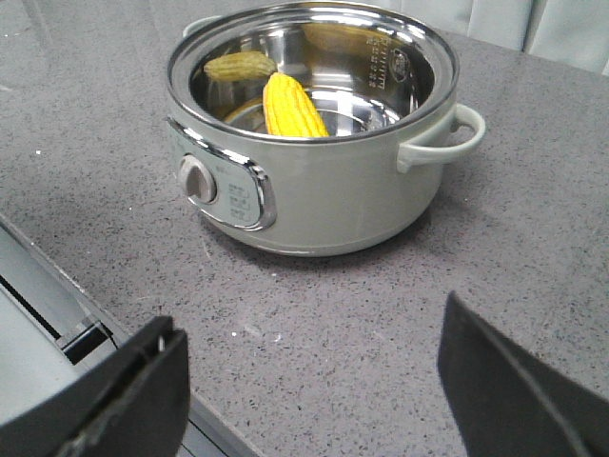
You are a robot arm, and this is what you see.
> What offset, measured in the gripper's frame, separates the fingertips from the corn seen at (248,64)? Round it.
6 cm left, 5 cm up and 38 cm forward.
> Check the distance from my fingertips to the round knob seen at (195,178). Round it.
Approx. 26 cm.
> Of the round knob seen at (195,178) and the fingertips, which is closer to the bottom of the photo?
The fingertips.
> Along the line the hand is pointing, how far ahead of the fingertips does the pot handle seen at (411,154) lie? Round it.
Approx. 22 cm.
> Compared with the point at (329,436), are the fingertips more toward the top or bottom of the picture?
Top.
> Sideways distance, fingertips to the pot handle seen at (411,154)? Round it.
7 cm right.
